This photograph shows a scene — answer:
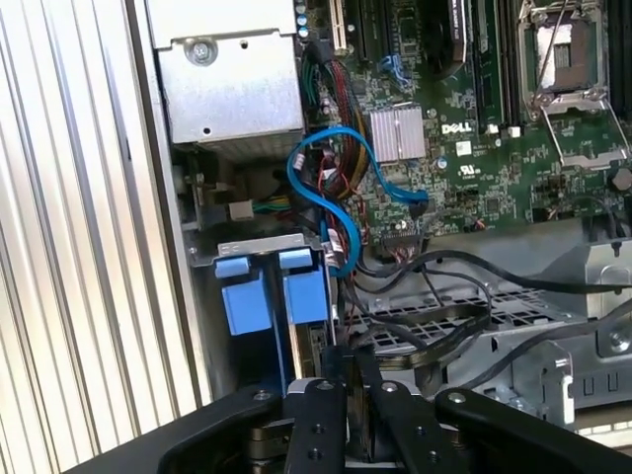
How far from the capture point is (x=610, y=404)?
0.295 meters

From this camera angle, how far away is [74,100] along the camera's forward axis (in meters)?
0.329

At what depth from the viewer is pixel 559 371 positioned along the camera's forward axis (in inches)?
8.91

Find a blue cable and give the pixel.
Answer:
(342, 217)

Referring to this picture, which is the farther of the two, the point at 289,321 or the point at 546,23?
the point at 546,23

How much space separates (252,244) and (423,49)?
0.802 feet

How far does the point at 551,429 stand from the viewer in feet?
0.280

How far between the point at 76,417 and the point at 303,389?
34.8 cm

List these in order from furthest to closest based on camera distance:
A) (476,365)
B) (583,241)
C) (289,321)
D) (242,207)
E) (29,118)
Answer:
(583,241)
(29,118)
(476,365)
(242,207)
(289,321)

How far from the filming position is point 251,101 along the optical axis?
0.184m

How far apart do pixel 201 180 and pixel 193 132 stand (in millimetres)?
36

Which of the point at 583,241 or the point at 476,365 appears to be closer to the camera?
the point at 476,365

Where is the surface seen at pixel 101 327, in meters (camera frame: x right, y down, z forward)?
(-0.193, 0.077, 0.351)

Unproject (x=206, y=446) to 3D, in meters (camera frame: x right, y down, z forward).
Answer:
(-0.025, 0.047, 0.090)

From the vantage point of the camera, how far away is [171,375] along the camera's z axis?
362 millimetres

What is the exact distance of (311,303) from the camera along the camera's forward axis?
207 mm

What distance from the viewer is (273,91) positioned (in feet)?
0.607
